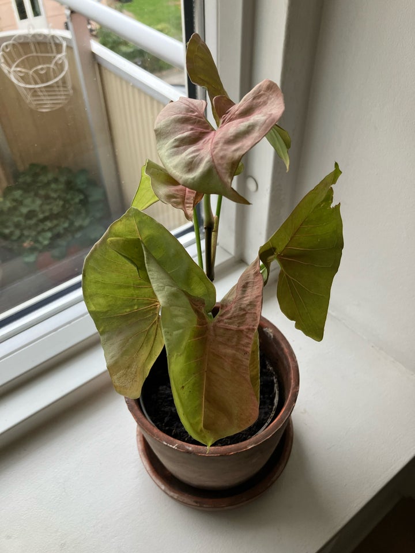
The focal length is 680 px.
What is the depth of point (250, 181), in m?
0.728
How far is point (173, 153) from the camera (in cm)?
41.9
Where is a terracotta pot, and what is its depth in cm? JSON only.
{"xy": [233, 455], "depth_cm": 52.8}
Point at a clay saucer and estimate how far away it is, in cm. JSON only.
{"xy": [218, 495], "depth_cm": 61.1}
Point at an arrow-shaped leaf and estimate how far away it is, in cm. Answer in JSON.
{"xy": [210, 354], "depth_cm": 44.6}
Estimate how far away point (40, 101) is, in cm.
66.7
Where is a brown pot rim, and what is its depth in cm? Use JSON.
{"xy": [237, 446], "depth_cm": 53.0}
